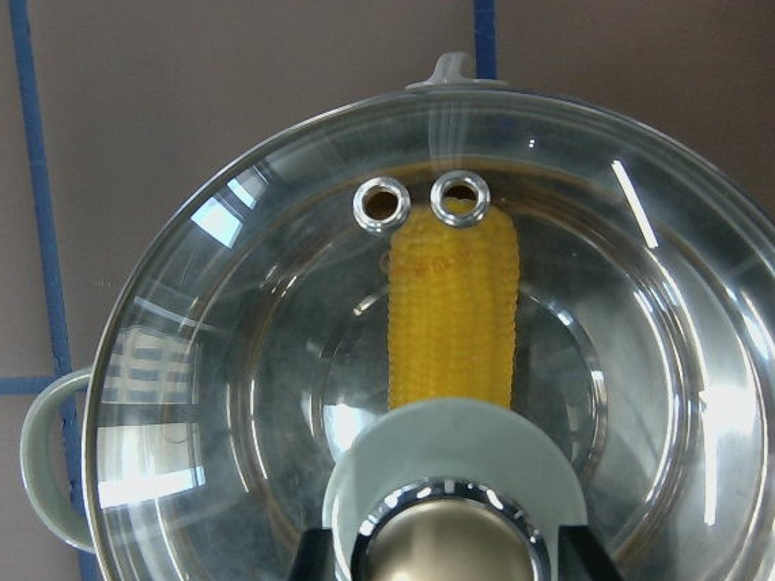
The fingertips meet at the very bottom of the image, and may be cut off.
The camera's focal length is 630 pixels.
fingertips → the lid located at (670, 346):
0.14 meters
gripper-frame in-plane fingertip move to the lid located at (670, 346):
0.10 meters to the right / 0.04 meters up
